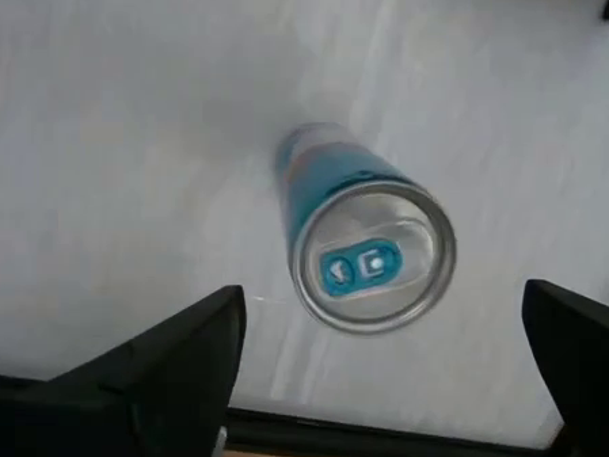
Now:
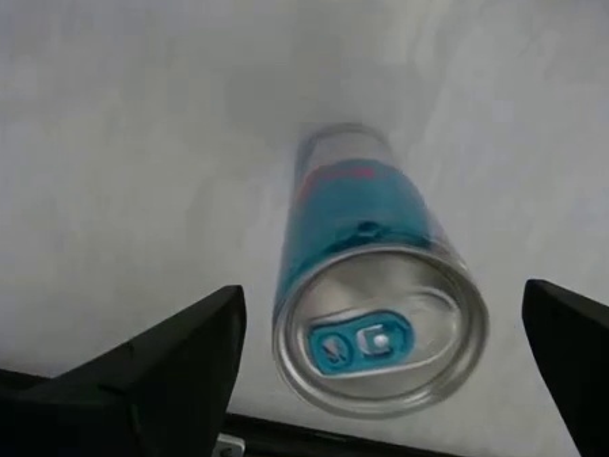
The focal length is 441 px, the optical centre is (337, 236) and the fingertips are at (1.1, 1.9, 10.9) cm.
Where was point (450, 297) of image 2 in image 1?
[427, 226]
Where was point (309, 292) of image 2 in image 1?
[320, 224]
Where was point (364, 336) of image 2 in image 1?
[363, 260]
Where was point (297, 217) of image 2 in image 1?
[293, 186]
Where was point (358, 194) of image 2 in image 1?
[346, 158]
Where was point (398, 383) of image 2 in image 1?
[390, 303]
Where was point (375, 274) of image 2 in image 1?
[370, 207]
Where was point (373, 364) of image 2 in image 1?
[372, 284]
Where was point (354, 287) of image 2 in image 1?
[354, 219]
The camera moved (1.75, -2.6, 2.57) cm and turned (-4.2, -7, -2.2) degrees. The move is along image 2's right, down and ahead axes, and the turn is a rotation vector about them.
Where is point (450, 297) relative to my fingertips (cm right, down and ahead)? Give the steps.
Match in image 1: (427, 226)
Lens distortion: small
Without the rotation = (427, 226) rotated by (4.2, 7, 2.2) degrees = (486, 197)
Parallax in y = 197 - 297 = -100 px
Pixels from centre = 197 - 236 = -39 px
Depth = (focal length * move down - pixels from centre * move ahead) / parallax = (441 * (-2.6) - (-39) * 2.57) / (-100) = (-1146.6 - (-100.23)) / (-100) = -1046.37 / (-100) = 10.5 cm
Right of the camera = (x - centre x) * depth / focal length = (450 - 337) * 10.5 / 441 = 2.7 cm
Down from the camera = (y - centre y) * depth / focal length = (297 - 236) * 10.5 / 441 = 1.5 cm
From the fingertips = (right, down, depth) - fingertips = (2.7, 1.5, 10.5) - (1.1, 1.9, 10.9) = (1.6, -0.4, -0.4) cm
If I closed now, would that point be between the fingertips? yes
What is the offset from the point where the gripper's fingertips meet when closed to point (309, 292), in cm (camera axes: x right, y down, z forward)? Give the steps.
Match in image 1: (320, 224)
Lens distortion: small
Without the rotation = (320, 224) rotated by (4.2, 7, 2.2) degrees = (375, 192)
Parallax in y = 192 - 292 = -100 px
Pixels from centre = 192 - 236 = -44 px
Depth = (focal length * move down - pixels from centre * move ahead) / parallax = (441 * (-2.6) - (-44) * 2.57) / (-100) = (-1146.6 - (-113.08)) / (-100) = -1033.52 / (-100) = 10.3 cm
Right of the camera = (x - centre x) * depth / focal length = (309 - 337) * 10.3 / 441 = -0.7 cm
Down from the camera = (y - centre y) * depth / focal length = (292 - 236) * 10.3 / 441 = 1.3 cm
From the fingertips = (right, down, depth) - fingertips = (-0.7, 1.3, 10.3) - (1.1, 1.9, 10.9) = (-1.8, -0.6, -0.6) cm
If I closed now, would that point be between the fingertips? yes
